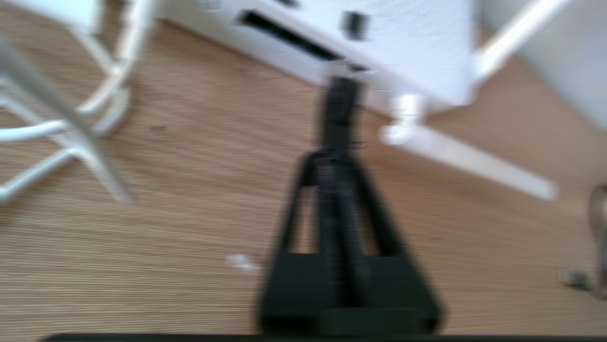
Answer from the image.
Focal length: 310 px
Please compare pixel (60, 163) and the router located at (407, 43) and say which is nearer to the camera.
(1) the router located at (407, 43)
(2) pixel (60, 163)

(2) pixel (60, 163)

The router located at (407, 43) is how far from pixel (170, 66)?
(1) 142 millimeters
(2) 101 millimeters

(2) 101 millimeters

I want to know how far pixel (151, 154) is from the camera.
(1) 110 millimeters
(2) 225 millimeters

(1) 110 millimeters

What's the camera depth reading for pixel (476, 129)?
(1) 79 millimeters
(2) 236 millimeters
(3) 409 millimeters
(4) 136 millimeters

(2) 236 millimeters

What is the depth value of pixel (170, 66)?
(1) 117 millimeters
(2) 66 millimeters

(1) 117 millimeters

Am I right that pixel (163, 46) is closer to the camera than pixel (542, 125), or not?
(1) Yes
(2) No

(1) Yes

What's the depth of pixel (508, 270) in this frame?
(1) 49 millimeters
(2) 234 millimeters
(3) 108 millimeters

(2) 234 millimeters

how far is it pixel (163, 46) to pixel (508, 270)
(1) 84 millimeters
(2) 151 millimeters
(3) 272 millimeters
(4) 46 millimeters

(3) 272 millimeters

